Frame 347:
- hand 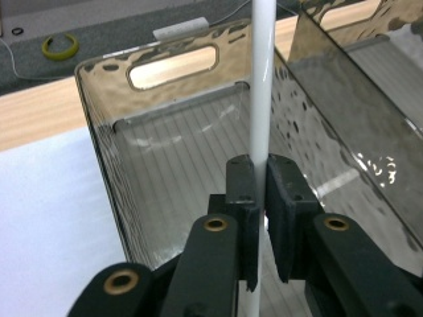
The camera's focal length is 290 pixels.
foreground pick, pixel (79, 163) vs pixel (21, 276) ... Pixel (21, 276)
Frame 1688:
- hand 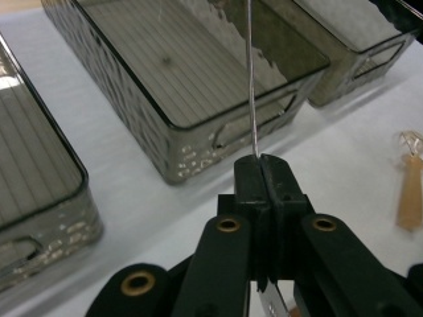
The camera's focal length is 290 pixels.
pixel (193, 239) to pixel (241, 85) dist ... 0.17 meters
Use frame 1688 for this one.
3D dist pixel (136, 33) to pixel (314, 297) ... 0.33 meters
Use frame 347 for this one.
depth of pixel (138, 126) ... 0.29 meters
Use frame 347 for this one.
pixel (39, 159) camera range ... 0.28 meters
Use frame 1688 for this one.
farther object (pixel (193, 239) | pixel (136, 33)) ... Pixel (136, 33)
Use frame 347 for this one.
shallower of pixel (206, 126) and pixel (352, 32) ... Pixel (206, 126)
